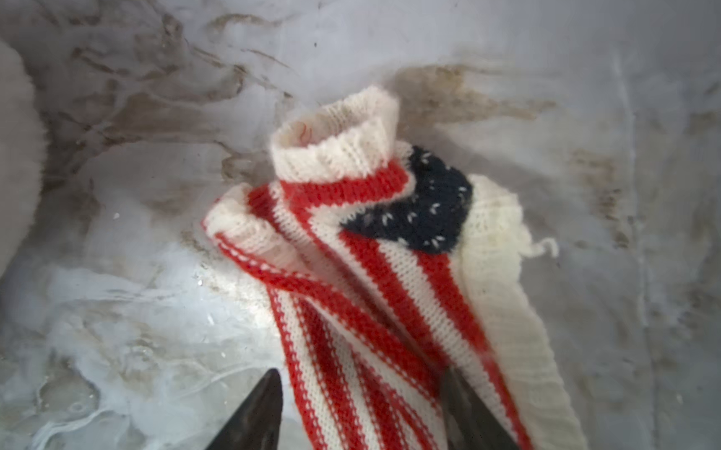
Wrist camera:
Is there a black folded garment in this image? no
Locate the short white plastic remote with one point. I can't see the short white plastic remote here.
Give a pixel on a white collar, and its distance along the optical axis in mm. [335, 143], 73 mm
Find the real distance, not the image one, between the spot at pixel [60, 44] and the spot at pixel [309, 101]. The real-world distance between the spot at pixel [60, 44] and the spot at pixel [309, 101] is approximately 120 mm.
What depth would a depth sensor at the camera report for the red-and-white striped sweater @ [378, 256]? The z-distance from the camera to the red-and-white striped sweater @ [378, 256] is 87 mm.
